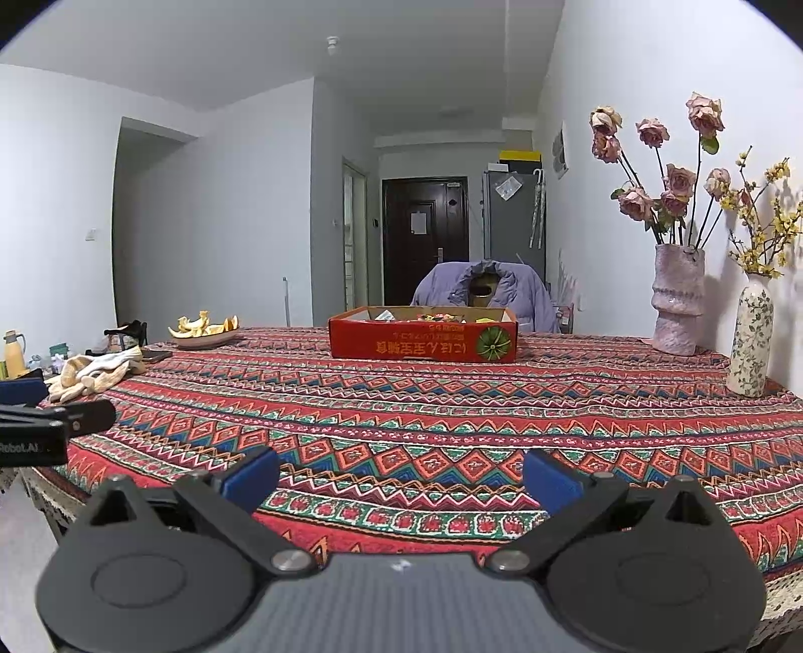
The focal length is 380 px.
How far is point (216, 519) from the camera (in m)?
0.064
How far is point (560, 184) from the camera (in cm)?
225.9
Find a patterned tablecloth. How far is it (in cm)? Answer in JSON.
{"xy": [451, 401], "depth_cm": 44.7}
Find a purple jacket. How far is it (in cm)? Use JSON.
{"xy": [525, 295], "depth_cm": 140.5}
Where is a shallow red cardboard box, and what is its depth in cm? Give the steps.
Position in the image: (422, 340)
Endpoints: (328, 333), (519, 335)
Size in the image = √((519 − 328)² + (335 − 333)²) = 191 px
Actual size ≈ 32.7 cm
Depth = focal length × actual size ÷ size in the image = 380 × 32.7 ÷ 191 = 65.1 cm
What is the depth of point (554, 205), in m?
2.518
